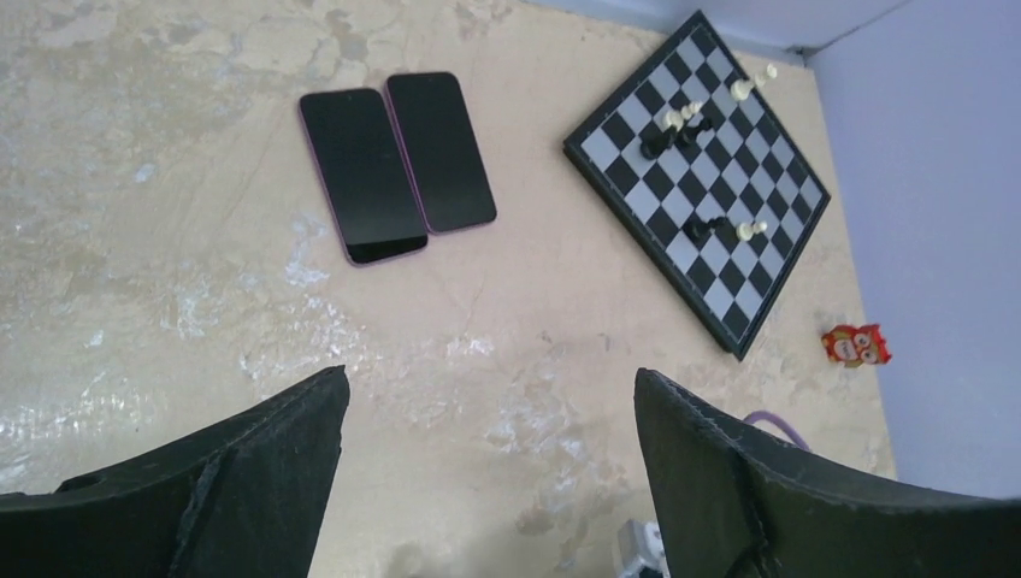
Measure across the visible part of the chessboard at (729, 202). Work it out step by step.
Physical size ~ 31.3 cm
Opposite edges: (629, 77), (788, 275)
Size in the image = sqrt((788 - 629)**2 + (275 - 77)**2) = 254 px
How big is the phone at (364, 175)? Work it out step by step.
Physical size ~ 14.3 cm
Opposite edges: (337, 92), (391, 257)
Size in the image = sqrt((391 - 337)**2 + (257 - 92)**2) = 174 px
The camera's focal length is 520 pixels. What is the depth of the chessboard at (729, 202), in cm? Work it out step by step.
Depth = focal length * physical size / size in the image = 520 * 31.3 / 254 = 64.1 cm
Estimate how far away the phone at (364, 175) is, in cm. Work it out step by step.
Depth = focal length * physical size / size in the image = 520 * 14.3 / 174 = 42.7 cm
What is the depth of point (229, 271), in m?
0.375
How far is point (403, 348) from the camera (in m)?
0.426
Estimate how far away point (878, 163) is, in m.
0.739
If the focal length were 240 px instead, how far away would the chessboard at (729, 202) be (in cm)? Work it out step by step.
Depth = focal length * physical size / size in the image = 240 * 31.3 / 254 = 29.6 cm
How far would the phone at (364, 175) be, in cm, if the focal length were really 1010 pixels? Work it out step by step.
Depth = focal length * physical size / size in the image = 1010 * 14.3 / 174 = 83.0 cm
